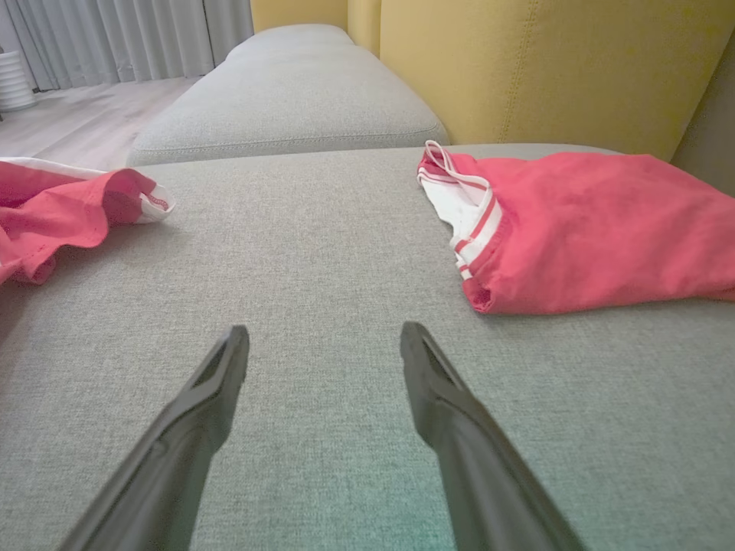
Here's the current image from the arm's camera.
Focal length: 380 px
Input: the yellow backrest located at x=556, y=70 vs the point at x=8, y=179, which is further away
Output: It would be the yellow backrest located at x=556, y=70.
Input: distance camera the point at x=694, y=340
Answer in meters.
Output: About 0.201 metres from the camera.
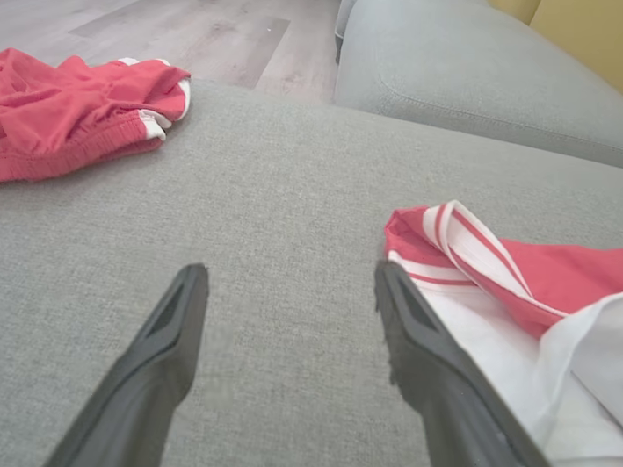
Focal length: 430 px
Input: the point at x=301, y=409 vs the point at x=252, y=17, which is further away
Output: It would be the point at x=252, y=17.
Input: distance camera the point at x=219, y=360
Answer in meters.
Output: About 0.195 metres from the camera.
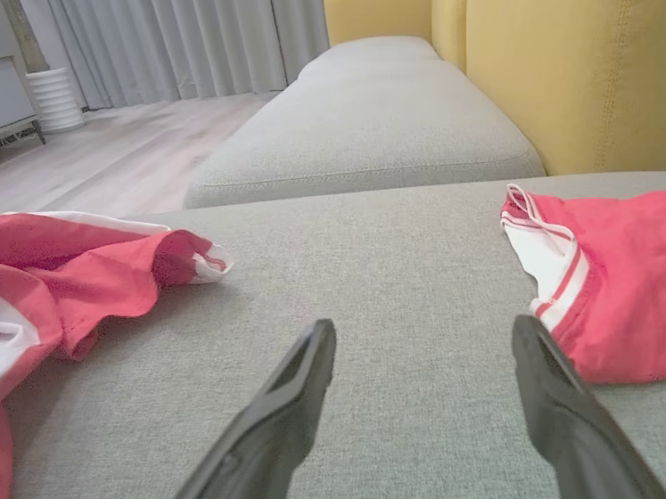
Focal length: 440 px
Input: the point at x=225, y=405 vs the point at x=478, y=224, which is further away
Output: It would be the point at x=478, y=224.
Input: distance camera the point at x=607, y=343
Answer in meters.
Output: About 0.175 metres from the camera.
